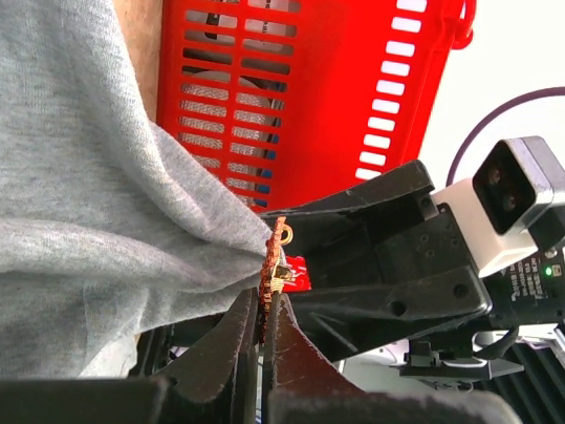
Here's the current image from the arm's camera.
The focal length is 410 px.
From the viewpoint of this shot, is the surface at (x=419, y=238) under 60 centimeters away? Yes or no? Yes
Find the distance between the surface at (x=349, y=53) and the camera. Approx. 34.5 centimeters
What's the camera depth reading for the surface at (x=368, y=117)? Approx. 36.1 centimeters
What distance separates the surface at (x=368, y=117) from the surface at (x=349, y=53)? Approx. 5.5 centimeters
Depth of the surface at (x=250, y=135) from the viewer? Approx. 37.7 centimeters
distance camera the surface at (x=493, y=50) Approx. 64.1 centimeters
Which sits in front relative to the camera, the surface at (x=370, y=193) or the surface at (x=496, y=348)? The surface at (x=370, y=193)
